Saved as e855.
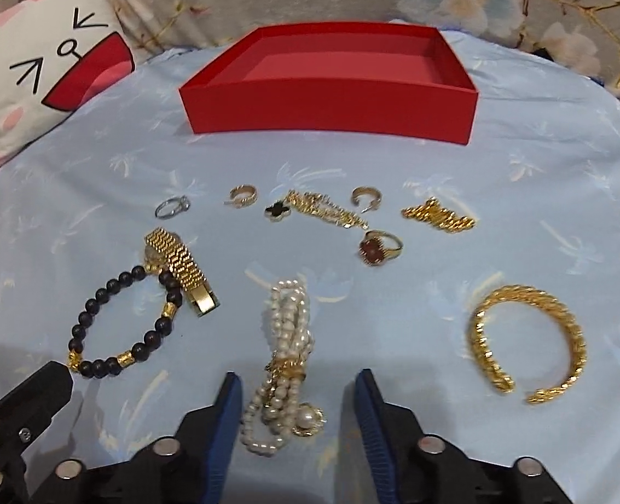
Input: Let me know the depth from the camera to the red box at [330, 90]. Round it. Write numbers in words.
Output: twenty-four centimetres
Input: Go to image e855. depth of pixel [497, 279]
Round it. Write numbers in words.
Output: fifteen centimetres
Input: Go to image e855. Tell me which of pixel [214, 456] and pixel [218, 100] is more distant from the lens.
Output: pixel [218, 100]
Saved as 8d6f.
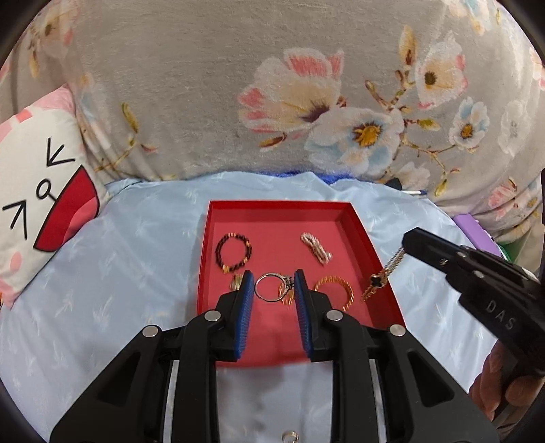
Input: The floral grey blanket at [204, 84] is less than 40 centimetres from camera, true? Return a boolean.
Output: true
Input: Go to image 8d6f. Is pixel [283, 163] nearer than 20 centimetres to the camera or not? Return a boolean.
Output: false
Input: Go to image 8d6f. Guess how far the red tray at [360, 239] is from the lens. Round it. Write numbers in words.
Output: thirty-two centimetres
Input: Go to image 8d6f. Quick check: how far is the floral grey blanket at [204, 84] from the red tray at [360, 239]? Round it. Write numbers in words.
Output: thirty-seven centimetres
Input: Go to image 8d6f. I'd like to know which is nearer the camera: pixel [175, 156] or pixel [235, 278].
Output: pixel [235, 278]
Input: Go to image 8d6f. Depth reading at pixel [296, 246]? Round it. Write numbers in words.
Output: thirty-four centimetres
